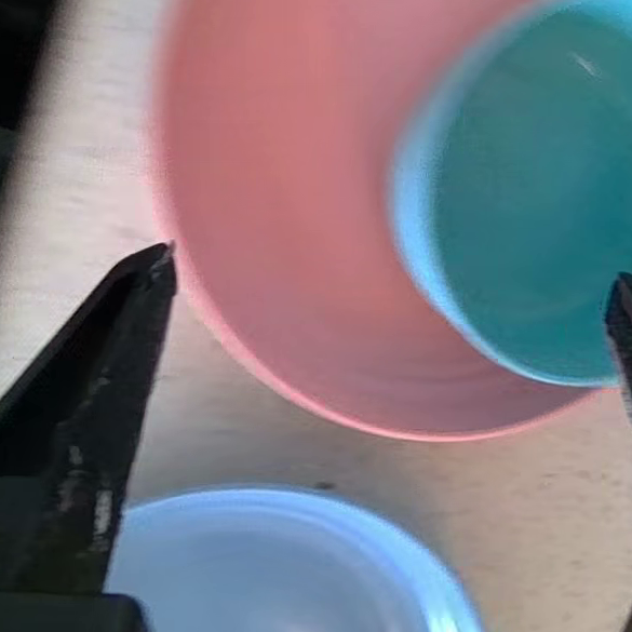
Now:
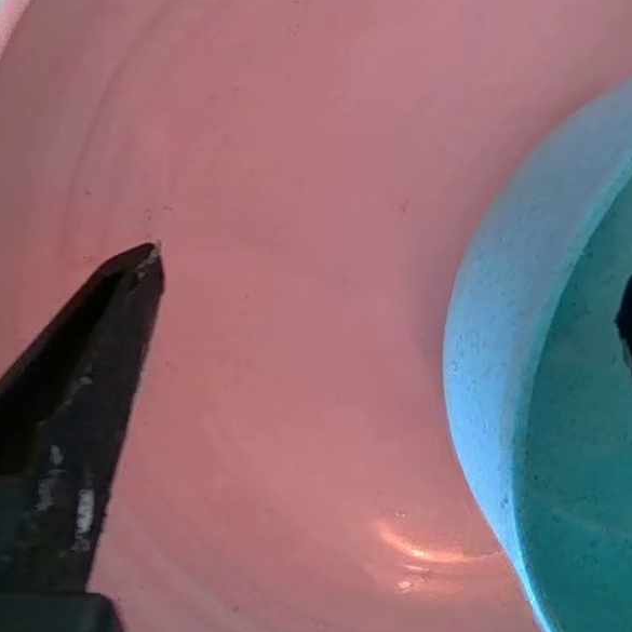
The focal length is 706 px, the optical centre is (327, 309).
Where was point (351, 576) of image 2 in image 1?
[367, 308]
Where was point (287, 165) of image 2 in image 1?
[328, 52]
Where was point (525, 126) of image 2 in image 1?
[460, 35]
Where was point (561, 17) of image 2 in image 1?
out of view
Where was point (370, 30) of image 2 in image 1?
out of view
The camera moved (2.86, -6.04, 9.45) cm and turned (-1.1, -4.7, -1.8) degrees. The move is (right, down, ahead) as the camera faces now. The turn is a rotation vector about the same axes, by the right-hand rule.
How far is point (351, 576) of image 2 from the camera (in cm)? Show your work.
Same point in image 1: (367, 308)
Lens distortion: small
Without the rotation = (367, 308) rotated by (1.1, 4.7, 1.8) degrees = (426, 297)
Shift in y = 297 - 576 = -279 px
Pixels from centre = 297 - 309 = -12 px
Depth = (focal length * move down - pixels from centre * move ahead) / shift = (706 * (-6.04) - (-12) * 9.45) / (-279) = (-4264.24 - (-113.4)) / (-279) = -4150.84 / (-279) = 14.9 cm
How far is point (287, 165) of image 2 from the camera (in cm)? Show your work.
Same point in image 1: (328, 52)
Lens distortion: small
Without the rotation = (328, 52) rotated by (1.1, 4.7, 1.8) degrees = (395, 37)
Shift in y = 37 - 165 = -128 px
Pixels from centre = 37 - 309 = -272 px
Depth = (focal length * move down - pixels from centre * move ahead) / shift = (706 * (-6.04) - (-272) * 9.45) / (-128) = (-4264.24 - (-2570.4)) / (-128) = -1693.84 / (-128) = 13.2 cm
